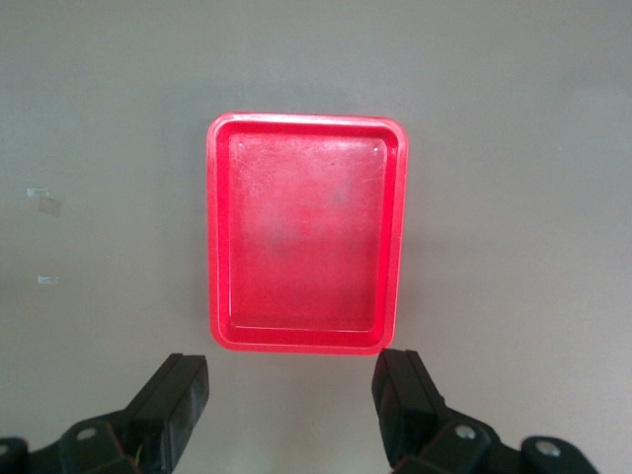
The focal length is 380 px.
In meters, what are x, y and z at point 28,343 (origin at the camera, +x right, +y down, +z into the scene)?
(-0.453, 0.163, 0.590)

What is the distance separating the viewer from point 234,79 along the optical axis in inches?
20.27

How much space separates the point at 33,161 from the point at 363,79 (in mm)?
480

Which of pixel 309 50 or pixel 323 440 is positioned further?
pixel 323 440

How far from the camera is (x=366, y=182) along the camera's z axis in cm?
53.7

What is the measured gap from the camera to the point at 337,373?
0.593 metres

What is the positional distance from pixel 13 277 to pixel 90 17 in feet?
1.289

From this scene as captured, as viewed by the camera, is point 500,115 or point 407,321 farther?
point 407,321

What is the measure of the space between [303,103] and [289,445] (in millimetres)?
531

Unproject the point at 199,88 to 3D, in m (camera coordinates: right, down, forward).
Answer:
(-0.161, -0.205, 0.518)

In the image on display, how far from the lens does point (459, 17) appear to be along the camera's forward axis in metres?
0.497

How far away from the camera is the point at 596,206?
54.0 centimetres

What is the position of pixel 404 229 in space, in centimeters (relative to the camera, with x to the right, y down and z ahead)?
(12.3, -1.3, 55.0)

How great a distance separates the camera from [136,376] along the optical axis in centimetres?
59.8

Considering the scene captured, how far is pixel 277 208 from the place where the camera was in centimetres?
54.5

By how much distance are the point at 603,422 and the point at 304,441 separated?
478 mm

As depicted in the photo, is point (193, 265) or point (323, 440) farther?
point (323, 440)

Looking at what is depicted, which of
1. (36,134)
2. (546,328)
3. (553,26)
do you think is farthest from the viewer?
(546,328)

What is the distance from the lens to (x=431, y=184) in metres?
0.537

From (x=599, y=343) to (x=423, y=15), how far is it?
54.6 centimetres

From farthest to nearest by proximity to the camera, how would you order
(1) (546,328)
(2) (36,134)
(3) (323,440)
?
1. (3) (323,440)
2. (1) (546,328)
3. (2) (36,134)

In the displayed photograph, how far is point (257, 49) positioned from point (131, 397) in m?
0.559

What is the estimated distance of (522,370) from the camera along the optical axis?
589mm
